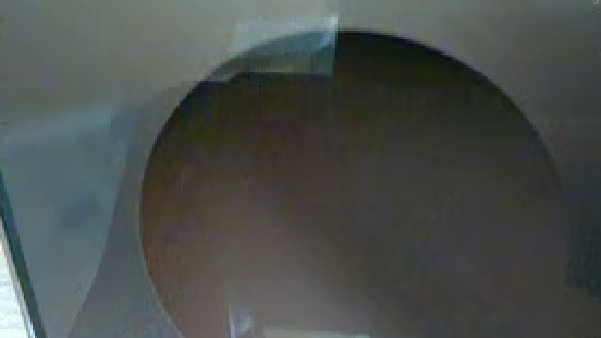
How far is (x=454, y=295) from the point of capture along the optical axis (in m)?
0.076

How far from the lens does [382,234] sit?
7.5 centimetres

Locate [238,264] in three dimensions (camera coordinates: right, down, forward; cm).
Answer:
(-0.7, 1.1, 7.9)

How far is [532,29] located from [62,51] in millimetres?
46

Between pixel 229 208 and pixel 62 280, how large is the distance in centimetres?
2.2

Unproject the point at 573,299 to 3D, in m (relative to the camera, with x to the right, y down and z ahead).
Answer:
(0.030, 0.014, 0.073)

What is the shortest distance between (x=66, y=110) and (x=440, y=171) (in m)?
0.039

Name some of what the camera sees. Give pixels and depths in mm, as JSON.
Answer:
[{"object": "phone", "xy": [347, 201], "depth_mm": 74}]

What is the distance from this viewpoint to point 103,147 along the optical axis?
3.03 inches

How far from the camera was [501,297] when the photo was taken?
0.245ft

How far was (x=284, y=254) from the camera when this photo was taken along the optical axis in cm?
7.7

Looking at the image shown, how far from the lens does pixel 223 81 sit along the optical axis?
7.3 cm

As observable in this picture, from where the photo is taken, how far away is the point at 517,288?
0.243 feet

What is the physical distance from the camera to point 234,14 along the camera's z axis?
0.070 meters
